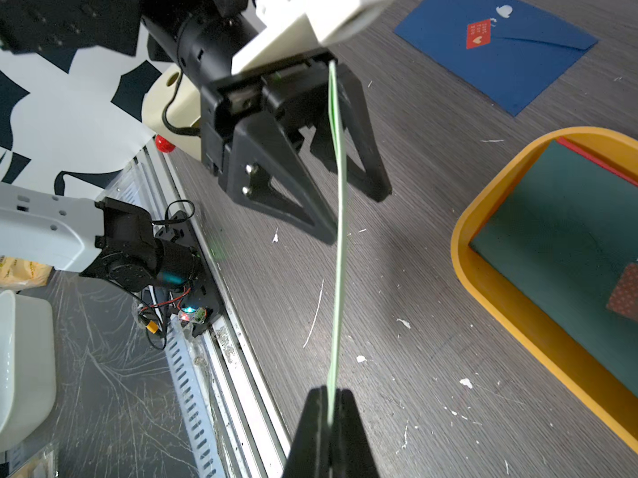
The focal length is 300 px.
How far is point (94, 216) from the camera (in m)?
0.33
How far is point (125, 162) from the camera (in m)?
0.65
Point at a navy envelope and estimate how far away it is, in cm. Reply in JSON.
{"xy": [504, 54], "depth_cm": 36.0}
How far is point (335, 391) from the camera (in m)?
0.09
